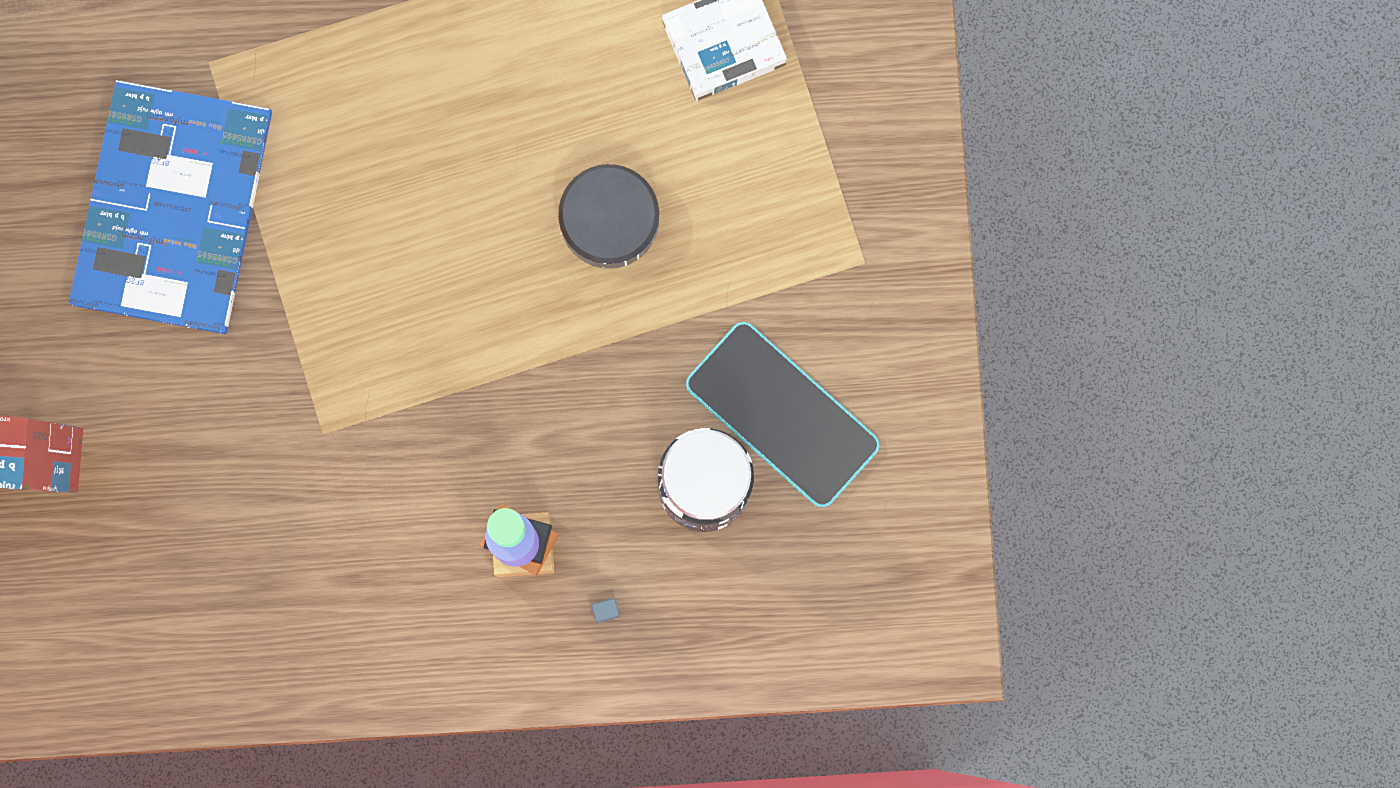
How far back from the lens is point 1304,714?
328 centimetres
Length of the straight line joining point 166,105 and the cylinder at 506,527?
52 centimetres
Tell me if the book at 170,207 is nearer to the camera than 100 centimetres. True or false?
False
Report the depth value at the phone at 782,414.
248 centimetres
Please report the distance between the lens and the jar at 705,479.
236 centimetres
Distance of the cylinder at 506,527 from the lens?
225 centimetres
Work out how far point 196,159 is from the camera's viewpoint.
250 centimetres
